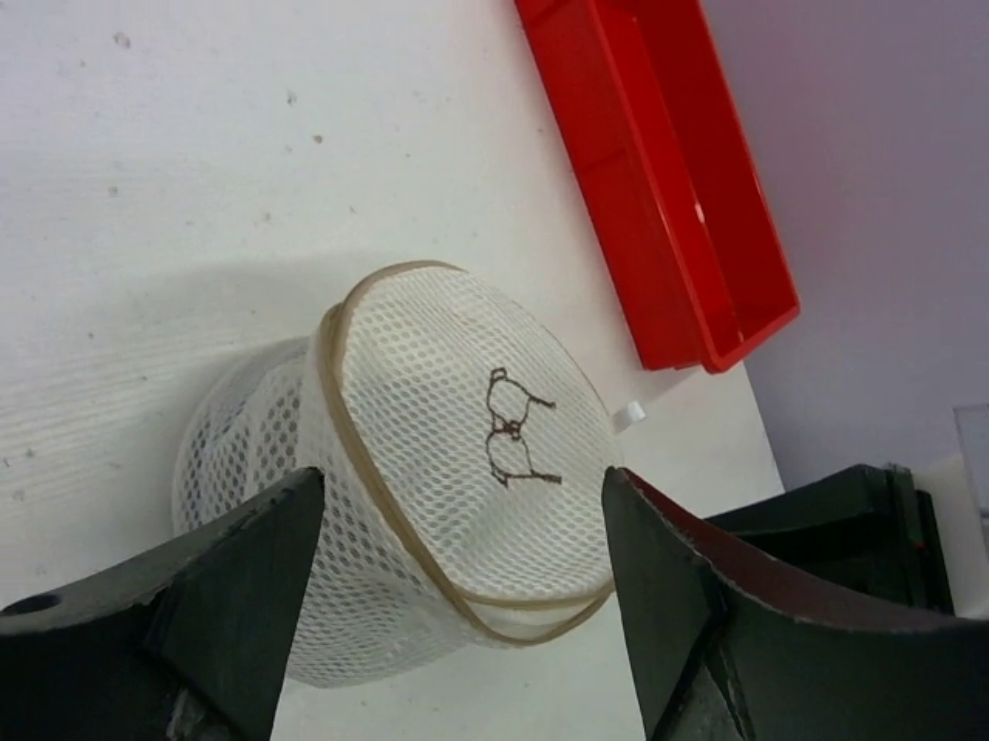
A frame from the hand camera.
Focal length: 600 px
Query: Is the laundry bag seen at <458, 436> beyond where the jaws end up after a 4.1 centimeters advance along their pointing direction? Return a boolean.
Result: true
